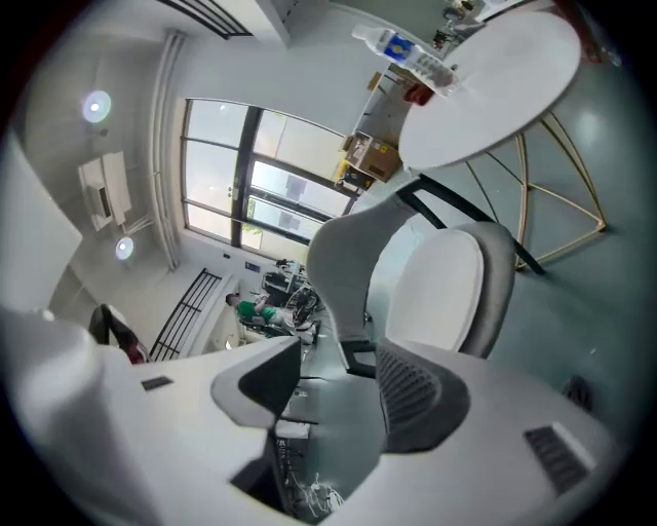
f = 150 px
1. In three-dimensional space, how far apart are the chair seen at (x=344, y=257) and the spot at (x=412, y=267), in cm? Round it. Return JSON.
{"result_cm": 23}
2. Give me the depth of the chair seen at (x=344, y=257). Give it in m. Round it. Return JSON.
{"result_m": 0.55}
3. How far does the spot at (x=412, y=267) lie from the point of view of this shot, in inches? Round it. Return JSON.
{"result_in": 18}
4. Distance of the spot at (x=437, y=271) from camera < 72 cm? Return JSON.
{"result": true}
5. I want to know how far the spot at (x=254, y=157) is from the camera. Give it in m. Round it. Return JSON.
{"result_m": 2.53}
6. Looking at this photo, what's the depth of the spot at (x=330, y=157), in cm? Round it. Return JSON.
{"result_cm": 259}
